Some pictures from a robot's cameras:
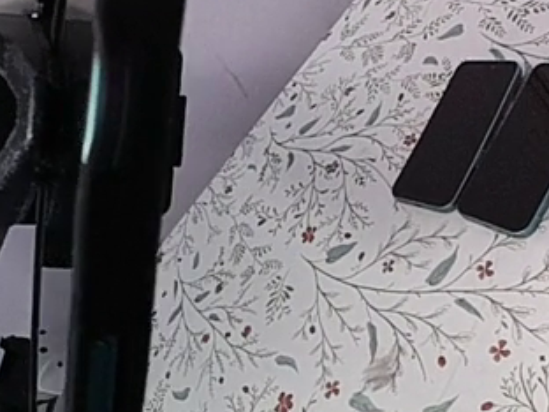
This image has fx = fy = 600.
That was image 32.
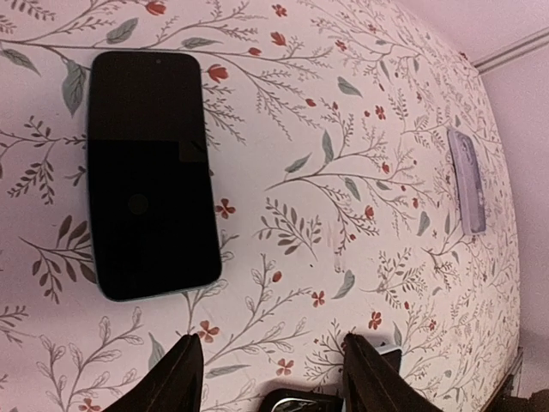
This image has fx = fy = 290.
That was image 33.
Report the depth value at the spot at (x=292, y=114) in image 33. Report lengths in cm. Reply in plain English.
About 21.6cm.
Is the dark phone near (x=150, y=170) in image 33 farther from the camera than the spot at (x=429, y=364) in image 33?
nope
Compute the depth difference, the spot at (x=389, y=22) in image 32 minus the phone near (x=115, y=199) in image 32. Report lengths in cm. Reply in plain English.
The spot at (x=389, y=22) in image 32 sits 58.6cm further back.
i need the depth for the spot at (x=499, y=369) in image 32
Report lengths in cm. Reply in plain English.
About 34.3cm from the camera.
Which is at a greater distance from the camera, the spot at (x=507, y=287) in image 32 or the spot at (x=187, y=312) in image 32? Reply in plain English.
Probably the spot at (x=187, y=312) in image 32.
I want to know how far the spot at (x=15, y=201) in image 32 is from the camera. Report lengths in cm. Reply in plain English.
Its depth is about 14.7cm.
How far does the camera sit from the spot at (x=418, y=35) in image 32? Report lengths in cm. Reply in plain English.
60.4cm from the camera.
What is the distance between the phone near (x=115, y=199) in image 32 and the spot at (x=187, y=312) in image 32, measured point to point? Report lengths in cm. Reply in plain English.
That's roughly 55.8cm.
